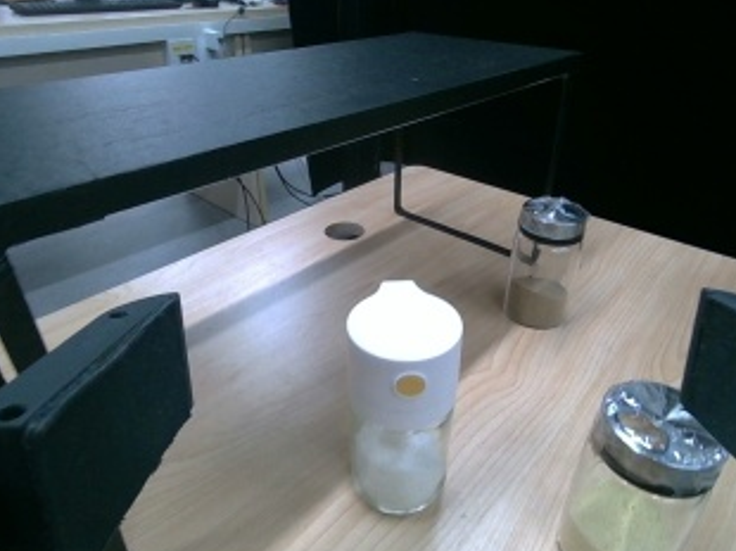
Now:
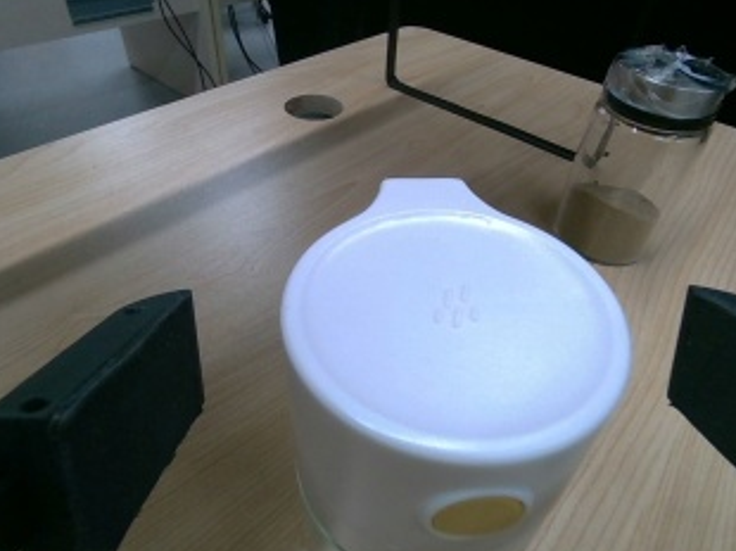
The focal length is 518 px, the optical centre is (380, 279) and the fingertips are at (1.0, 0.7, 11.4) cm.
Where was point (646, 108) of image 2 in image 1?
[540, 234]
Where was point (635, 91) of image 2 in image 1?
[532, 225]
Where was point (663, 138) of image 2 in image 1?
[557, 250]
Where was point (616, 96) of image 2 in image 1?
[524, 228]
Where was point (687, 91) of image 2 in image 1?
[561, 225]
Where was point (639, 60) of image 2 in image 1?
[535, 206]
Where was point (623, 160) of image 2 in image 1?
[550, 261]
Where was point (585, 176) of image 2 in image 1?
[525, 272]
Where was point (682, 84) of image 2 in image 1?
[559, 220]
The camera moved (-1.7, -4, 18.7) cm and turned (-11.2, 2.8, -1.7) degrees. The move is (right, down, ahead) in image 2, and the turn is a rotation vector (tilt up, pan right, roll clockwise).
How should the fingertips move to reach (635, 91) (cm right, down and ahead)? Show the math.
In image 1: (532, 225)
Lens distortion: small
Corrected for the turn = (532, 225) rotated by (11.2, -2.8, 1.7) degrees = (513, 125)
Parallax in x = 513 − 635 = -122 px
Pixels from centre = 513 − 380 = 133 px
Depth = (focal length × move right − pixels from centre × move ahead) ÷ parallax = (518 × (-1.7) − 133 × 18.7) ÷ (-122) = (-880.6 − 2487.1) ÷ (-122) = -3367.7 ÷ (-122) = 27.6 cm
Right of the camera = (x − centre x) × depth ÷ focal length = (635 − 380) × 27.6 ÷ 518 = 13.6 cm
Down from the camera = (y − centre y) × depth ÷ focal length = (91 − 279) × 27.6 ÷ 518 = -10.0 cm
From the fingertips = (right, down, depth) − fingertips = (13.6, -10.0, 27.6) − (1.0, 0.7, 11.4) = (12.6, -10.7, 16.2) cm
If I closed now, would that point be between the fingertips? no
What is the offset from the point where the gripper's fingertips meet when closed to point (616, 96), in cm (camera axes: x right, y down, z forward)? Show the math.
In image 1: (524, 228)
Lens distortion: small
Corrected for the turn = (524, 228) rotated by (11.2, -2.8, 1.7) degrees = (505, 128)
Parallax in x = 505 − 616 = -111 px
Pixels from centre = 505 − 380 = 125 px
Depth = (focal length × move right − pixels from centre × move ahead) ÷ parallax = (518 × (-1.7) − 125 × 18.7) ÷ (-111) = (-880.6 − 2337.5) ÷ (-111) = -3218.1 ÷ (-111) = 29.0 cm
Right of the camera = (x − centre x) × depth ÷ focal length = (616 − 380) × 29.0 ÷ 518 = 13.2 cm
Down from the camera = (y − centre y) × depth ÷ focal length = (96 − 279) × 29.0 ÷ 518 = -10.2 cm
From the fingertips = (right, down, depth) − fingertips = (13.2, -10.2, 29.0) − (1.0, 0.7, 11.4) = (12.2, -10.9, 17.6) cm
If I closed now, would that point be between the fingertips? no
